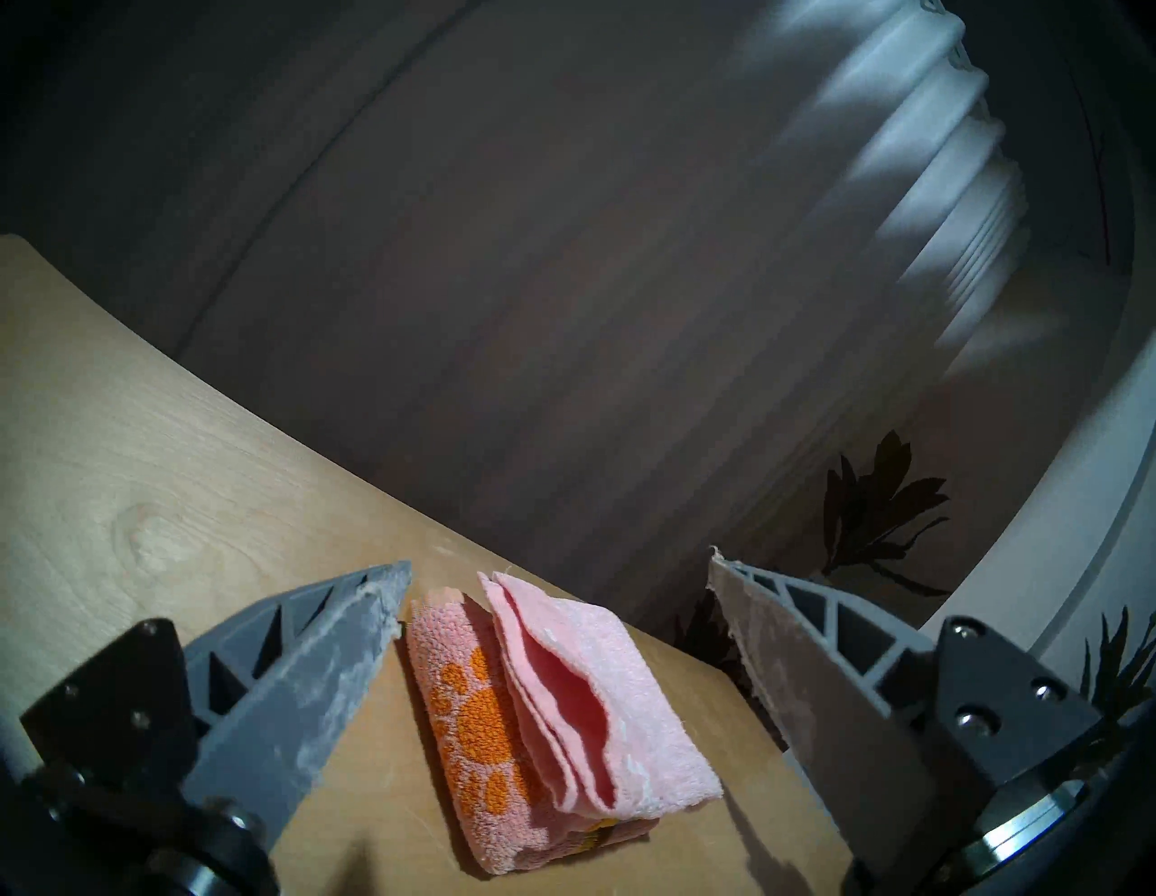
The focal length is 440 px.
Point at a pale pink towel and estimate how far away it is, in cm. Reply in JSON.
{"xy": [612, 751], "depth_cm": 21.3}
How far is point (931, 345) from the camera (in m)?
1.436
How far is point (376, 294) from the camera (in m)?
0.807
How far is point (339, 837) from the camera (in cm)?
15.6
